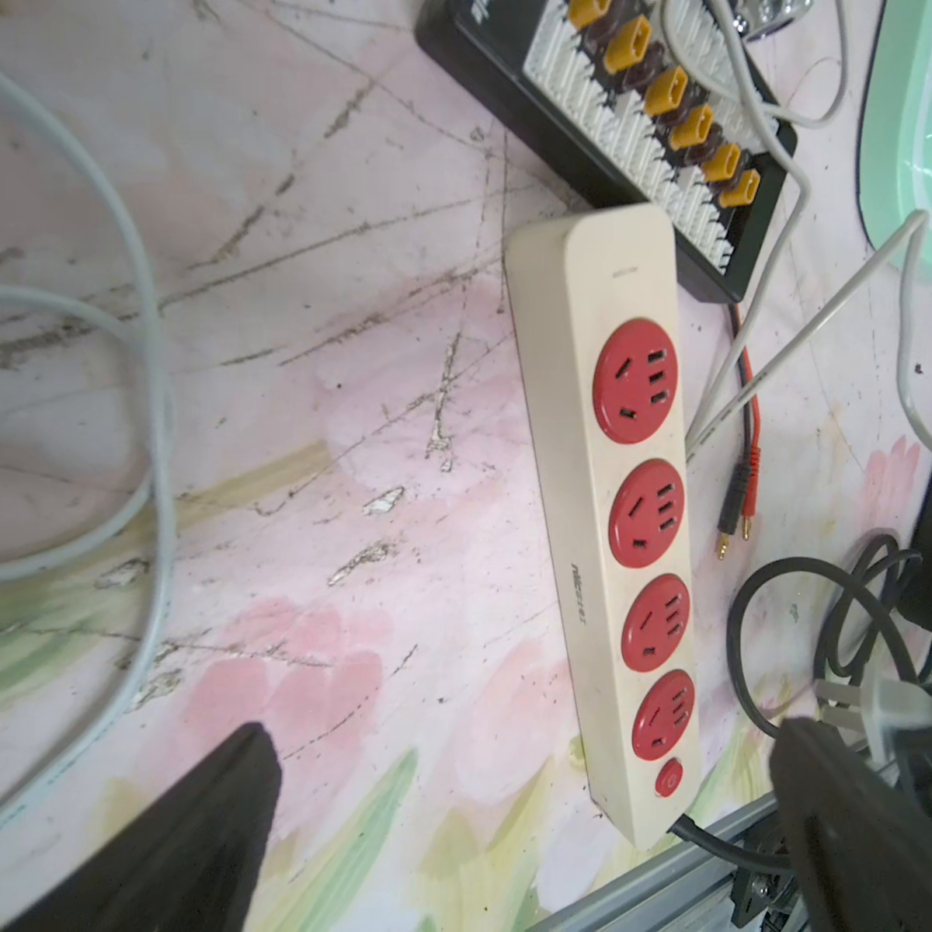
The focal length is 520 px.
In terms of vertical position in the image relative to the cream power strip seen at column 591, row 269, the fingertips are further down.
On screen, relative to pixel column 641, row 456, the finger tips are lower.
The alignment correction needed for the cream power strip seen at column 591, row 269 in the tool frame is 2 cm right and 6 cm up.
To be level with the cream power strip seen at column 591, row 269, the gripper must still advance 9 cm.
